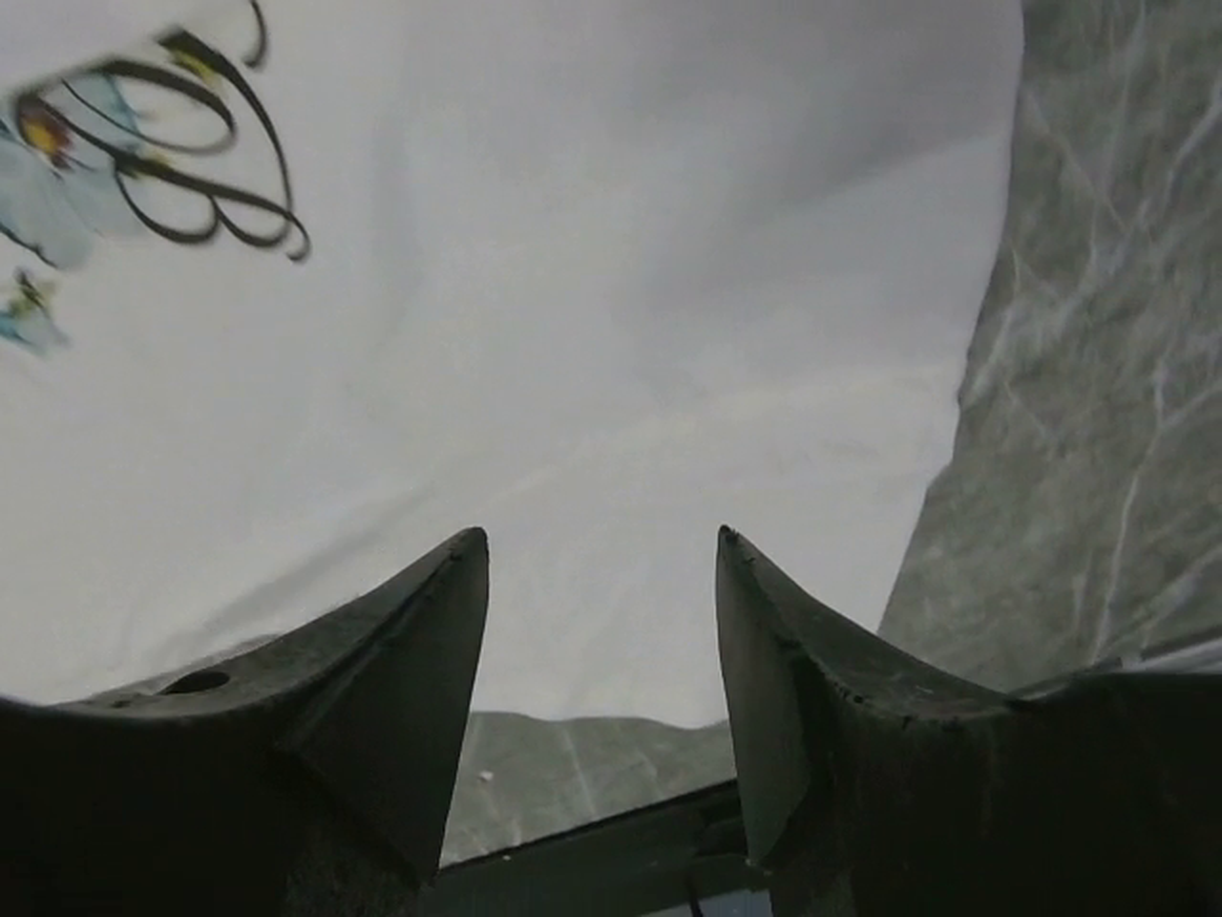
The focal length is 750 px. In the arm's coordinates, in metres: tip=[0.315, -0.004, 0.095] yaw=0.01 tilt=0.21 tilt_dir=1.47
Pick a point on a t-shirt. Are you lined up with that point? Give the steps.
T-shirt: pixel (596, 281)
Where the gripper would land: (603, 339)
Gap right in the image ≈ -0.002 m
Gap up in the image ≈ 0.018 m
Image right, in the arm's axes = (cos(yaw), sin(yaw)) = (cos(0.01), sin(0.01)) = (1.000, 0.010)
Image up, in the arm's axes = (-sin(yaw), cos(yaw)) = (-0.010, 1.000)
Move = gap right × image right + gap up × image up = -0.002 × (1.000, 0.010) + 0.018 × (-0.010, 1.000) = (-0.002, 0.018) m
New position = tip + move = (0.315, -0.004) + (-0.002, 0.018) = (0.313, 0.014) m
Length of the move = √((-0.002)² + 0.018²) = 0.018 m
Lined up (within 0.02 m)? 0.018 < 0.02, so yes
